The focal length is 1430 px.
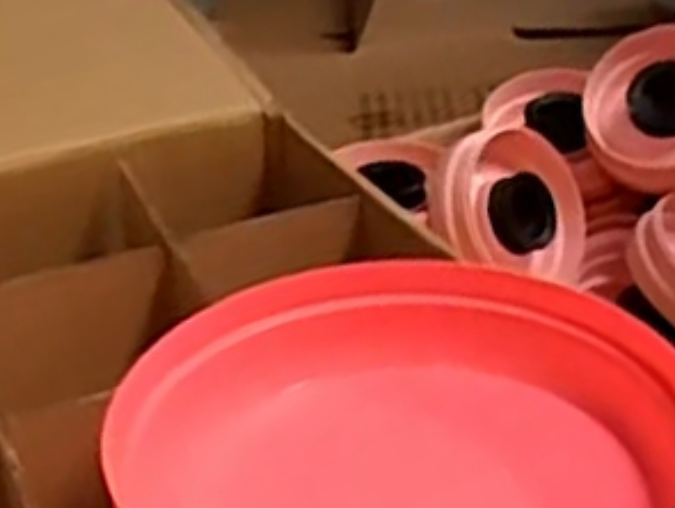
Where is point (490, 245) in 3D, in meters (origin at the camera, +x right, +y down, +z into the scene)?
(0.115, -0.006, 1.069)

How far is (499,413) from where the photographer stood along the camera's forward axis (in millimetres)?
600

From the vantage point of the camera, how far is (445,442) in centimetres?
59.4

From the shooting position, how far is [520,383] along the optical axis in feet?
1.996

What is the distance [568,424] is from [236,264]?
25.7cm

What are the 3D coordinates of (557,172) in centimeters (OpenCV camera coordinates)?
(17.3, -6.4, 111.8)

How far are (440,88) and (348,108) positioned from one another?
0.463 feet

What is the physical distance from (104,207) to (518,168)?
14.48 inches

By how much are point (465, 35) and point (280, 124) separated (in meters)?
1.480

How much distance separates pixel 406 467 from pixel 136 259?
0.839 feet

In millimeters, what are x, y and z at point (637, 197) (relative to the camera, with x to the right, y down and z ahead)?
(246, -46, 1163)

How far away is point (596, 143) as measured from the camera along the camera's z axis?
116.5 cm

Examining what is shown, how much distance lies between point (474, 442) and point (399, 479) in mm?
36

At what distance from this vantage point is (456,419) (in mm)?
601

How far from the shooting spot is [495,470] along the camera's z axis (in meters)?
0.581

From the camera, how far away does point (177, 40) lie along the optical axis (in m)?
1.014

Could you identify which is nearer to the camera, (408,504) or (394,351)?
(408,504)

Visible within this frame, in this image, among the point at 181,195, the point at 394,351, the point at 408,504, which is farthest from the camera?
the point at 181,195

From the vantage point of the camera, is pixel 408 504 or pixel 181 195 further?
pixel 181 195

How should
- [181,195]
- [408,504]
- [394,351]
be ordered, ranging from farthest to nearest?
[181,195], [394,351], [408,504]

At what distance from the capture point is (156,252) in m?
0.785

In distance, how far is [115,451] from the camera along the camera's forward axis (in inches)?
21.27
